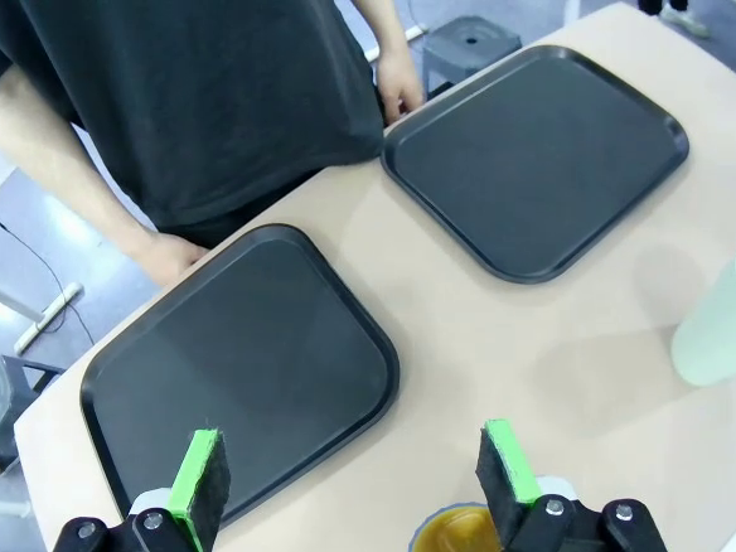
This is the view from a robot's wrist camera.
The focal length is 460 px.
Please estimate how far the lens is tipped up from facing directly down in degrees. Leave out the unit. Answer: 29
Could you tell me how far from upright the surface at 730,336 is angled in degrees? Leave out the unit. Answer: 4
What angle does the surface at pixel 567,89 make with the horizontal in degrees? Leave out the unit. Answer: 1
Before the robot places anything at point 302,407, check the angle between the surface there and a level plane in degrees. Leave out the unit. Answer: 0
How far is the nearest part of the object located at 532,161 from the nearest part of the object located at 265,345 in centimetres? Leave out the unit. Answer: 11.9
